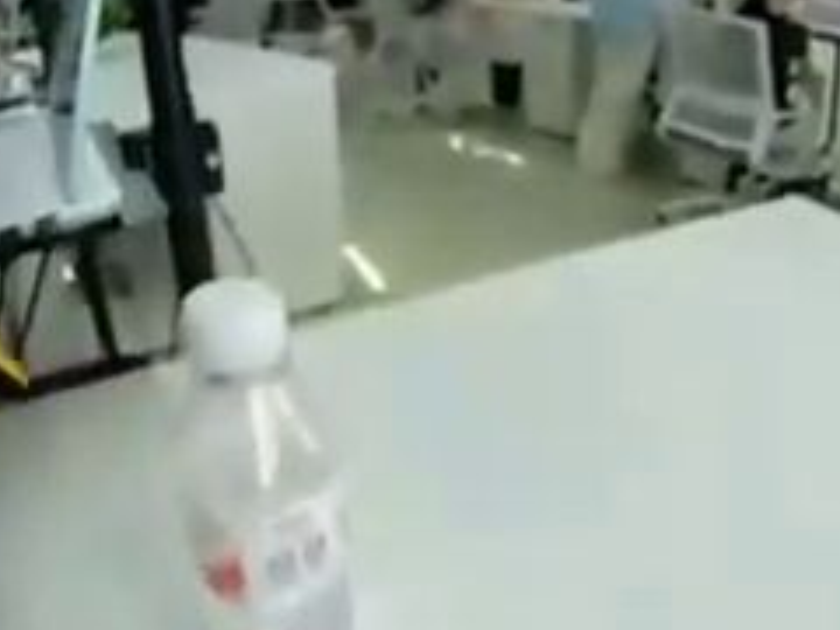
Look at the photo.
the bottle at (260, 484) range from camera: 23 cm
Euclidean distance the cap at (236, 316) to the bottle at (260, 484): 6 cm
gripper opening for the cap at (236, 316): 3 cm
